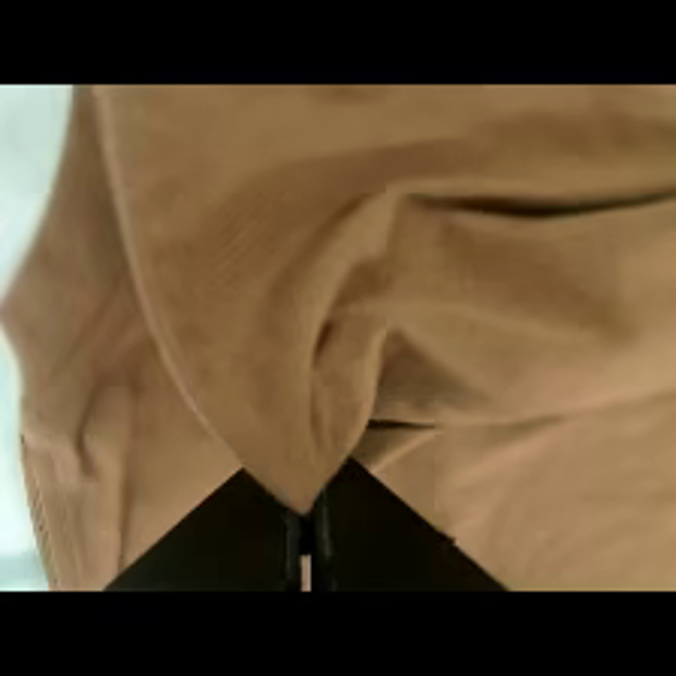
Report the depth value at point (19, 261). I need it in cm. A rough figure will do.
18
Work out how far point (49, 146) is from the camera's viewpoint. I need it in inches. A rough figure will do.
7
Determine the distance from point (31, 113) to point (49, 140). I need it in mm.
7
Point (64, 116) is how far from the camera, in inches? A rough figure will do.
7
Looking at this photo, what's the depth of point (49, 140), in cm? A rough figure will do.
17
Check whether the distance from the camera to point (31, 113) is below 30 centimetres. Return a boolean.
True
